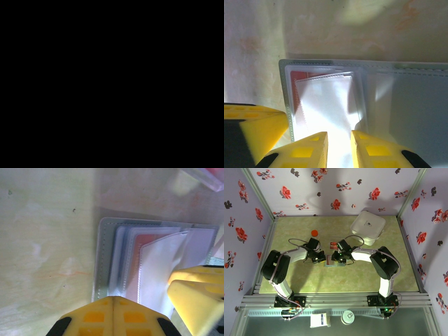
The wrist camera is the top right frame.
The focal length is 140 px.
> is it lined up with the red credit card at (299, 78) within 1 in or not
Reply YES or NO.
NO
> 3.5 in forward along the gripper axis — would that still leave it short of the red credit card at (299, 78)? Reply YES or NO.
NO
